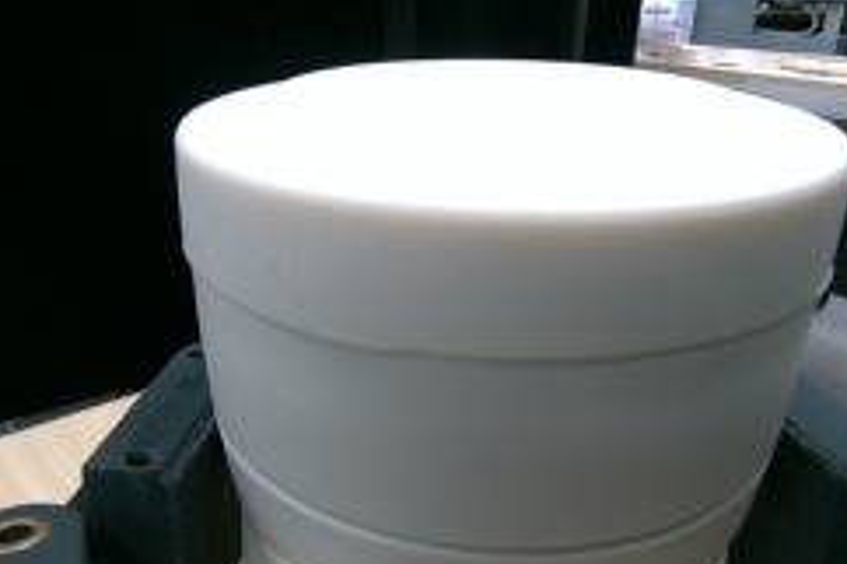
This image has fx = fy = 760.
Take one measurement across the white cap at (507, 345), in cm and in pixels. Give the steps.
Real size: about 4.7 cm
Opposite edges: (208, 345), (799, 345)
Size in pixels = 799 - 208 = 591 px
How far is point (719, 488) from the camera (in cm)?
6.2
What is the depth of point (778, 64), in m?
1.679
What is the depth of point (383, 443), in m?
0.054
